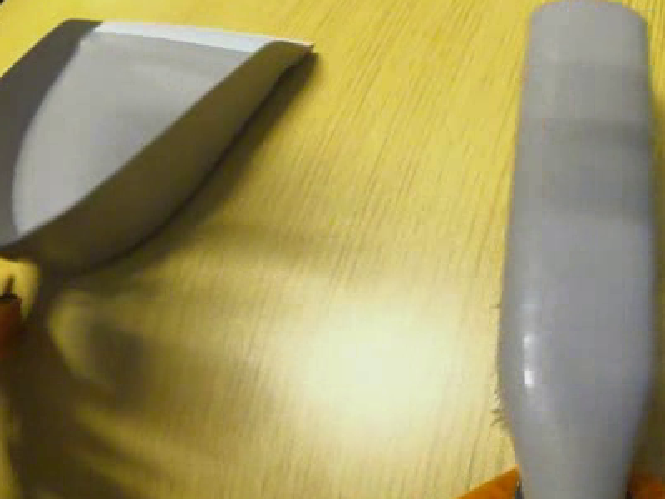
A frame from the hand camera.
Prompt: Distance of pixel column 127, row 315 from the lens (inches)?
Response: Somewhere near 9 inches.

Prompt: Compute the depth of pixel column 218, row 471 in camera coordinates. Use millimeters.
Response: 182 millimeters.

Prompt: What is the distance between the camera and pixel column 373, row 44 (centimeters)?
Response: Looks like 22 centimeters.

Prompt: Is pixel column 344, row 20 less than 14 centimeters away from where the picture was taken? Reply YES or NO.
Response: NO

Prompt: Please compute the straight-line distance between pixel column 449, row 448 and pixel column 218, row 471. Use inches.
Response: 4 inches or so.

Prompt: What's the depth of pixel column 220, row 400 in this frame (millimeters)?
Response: I'd say 191 millimeters.

